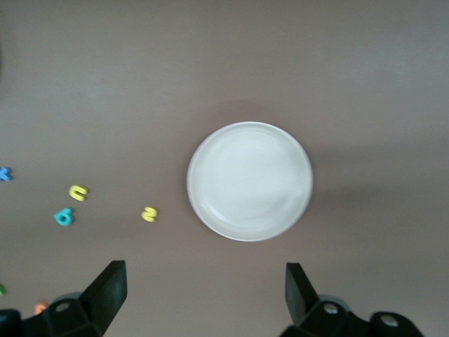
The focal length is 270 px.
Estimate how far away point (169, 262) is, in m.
0.494
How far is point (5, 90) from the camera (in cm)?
43.7
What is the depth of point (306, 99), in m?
0.434
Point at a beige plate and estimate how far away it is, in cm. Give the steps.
Pixel: (250, 181)
Opposite edges: (186, 181), (313, 181)
Span in pixels = 313 - 186 = 127 px
True span ≈ 20.3 cm
Distance from the camera = focal length × true span / span in pixels = 270 × 20.3 / 127 = 43.2 cm
